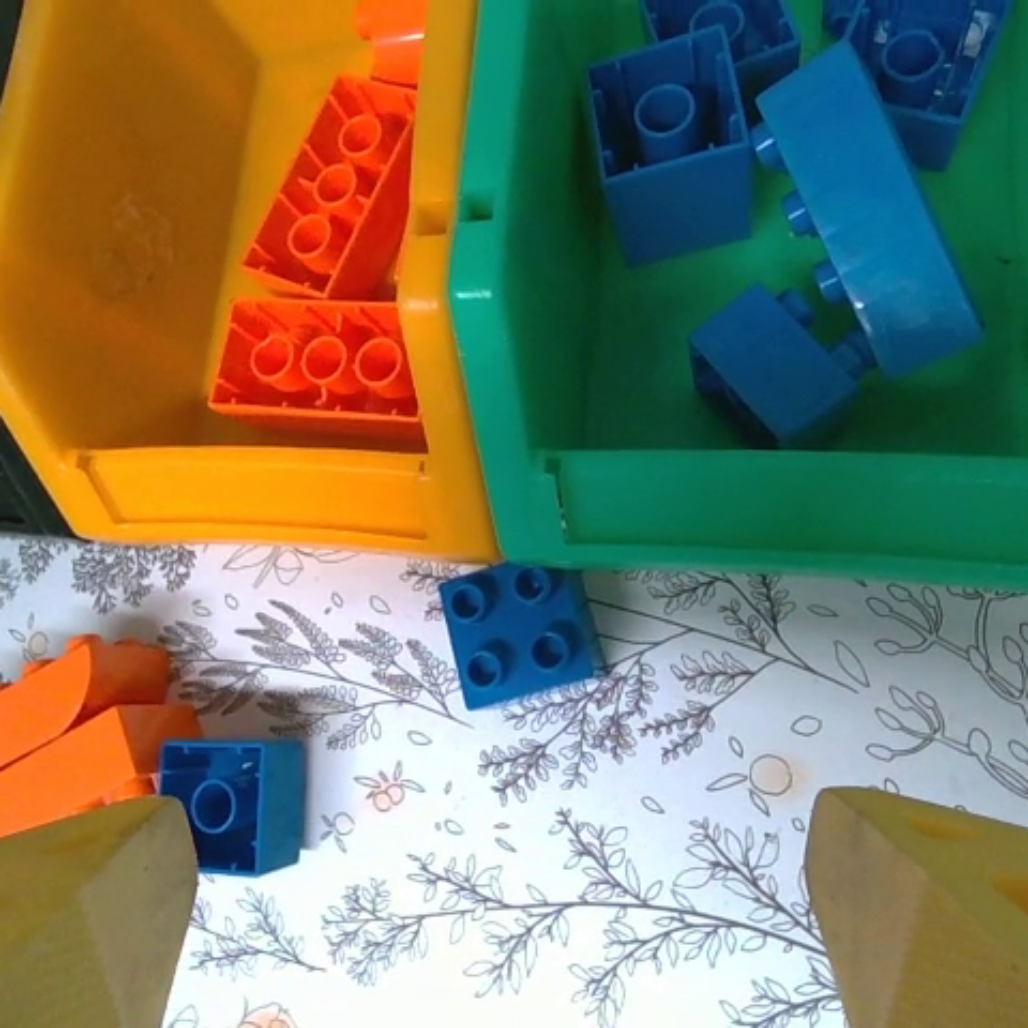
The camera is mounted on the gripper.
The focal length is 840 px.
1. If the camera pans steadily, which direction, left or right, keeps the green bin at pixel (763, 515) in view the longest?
right
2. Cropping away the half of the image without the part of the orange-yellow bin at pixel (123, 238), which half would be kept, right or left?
left
